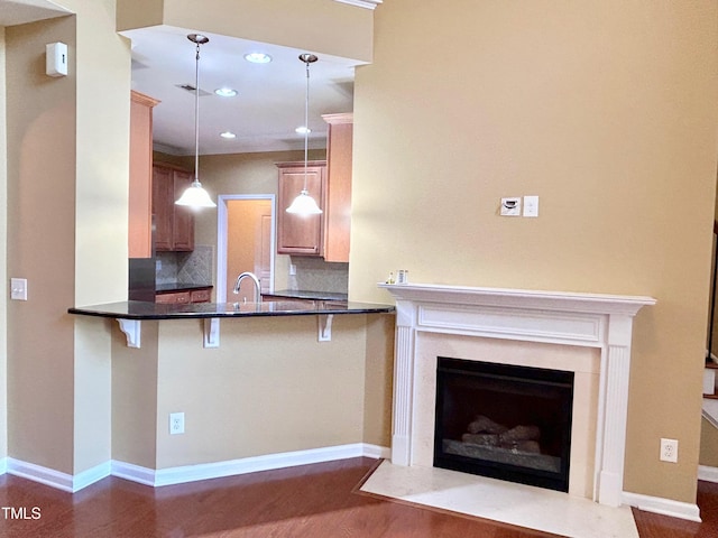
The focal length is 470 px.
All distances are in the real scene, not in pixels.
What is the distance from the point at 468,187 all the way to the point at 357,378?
143 cm

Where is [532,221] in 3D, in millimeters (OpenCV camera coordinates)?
(1020, -281, 2756)

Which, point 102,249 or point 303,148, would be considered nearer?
point 102,249

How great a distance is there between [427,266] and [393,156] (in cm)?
75

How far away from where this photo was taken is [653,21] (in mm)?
2512

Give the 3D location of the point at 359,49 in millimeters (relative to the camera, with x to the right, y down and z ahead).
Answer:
(4, -1407, 3004)

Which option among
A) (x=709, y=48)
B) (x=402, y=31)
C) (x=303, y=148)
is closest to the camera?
(x=709, y=48)

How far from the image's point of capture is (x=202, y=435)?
278 cm

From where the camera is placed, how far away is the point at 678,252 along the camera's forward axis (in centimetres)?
251

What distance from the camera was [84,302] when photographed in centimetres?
262

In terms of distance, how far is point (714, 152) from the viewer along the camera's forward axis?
2441 mm

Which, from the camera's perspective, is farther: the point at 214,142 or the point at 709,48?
the point at 214,142

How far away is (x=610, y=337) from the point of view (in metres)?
2.54

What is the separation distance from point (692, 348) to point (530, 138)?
4.72 feet

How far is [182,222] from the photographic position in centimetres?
582

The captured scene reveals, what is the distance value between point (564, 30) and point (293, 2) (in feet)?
5.22

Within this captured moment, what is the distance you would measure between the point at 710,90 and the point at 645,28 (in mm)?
472

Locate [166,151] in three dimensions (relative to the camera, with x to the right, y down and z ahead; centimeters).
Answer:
(-246, -150, 598)

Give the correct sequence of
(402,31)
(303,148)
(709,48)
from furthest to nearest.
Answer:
(303,148), (402,31), (709,48)

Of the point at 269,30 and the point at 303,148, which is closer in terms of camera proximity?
the point at 269,30

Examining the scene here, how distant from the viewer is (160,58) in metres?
3.07

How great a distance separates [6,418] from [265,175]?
369 cm

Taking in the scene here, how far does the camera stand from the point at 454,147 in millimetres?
2906
